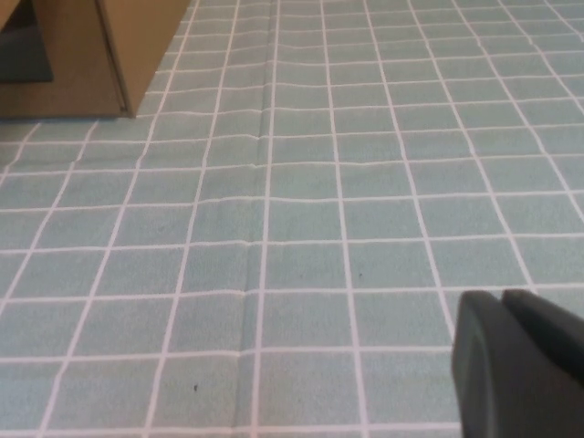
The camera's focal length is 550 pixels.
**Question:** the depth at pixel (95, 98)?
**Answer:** 43.3 centimeters

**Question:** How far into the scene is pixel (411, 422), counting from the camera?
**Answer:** 24.0 centimeters

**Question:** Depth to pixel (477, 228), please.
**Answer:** 32.9 centimeters

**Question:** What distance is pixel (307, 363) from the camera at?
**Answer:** 26.5 centimeters

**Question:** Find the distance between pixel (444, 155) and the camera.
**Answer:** 38.6 centimeters

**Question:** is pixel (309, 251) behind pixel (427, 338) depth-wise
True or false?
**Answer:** true

